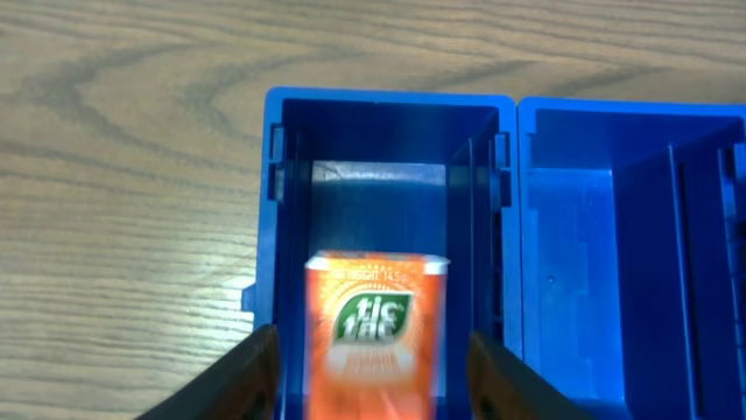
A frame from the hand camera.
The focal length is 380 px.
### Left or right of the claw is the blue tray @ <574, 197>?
Right

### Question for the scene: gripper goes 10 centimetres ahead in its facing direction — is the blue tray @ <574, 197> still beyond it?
Yes

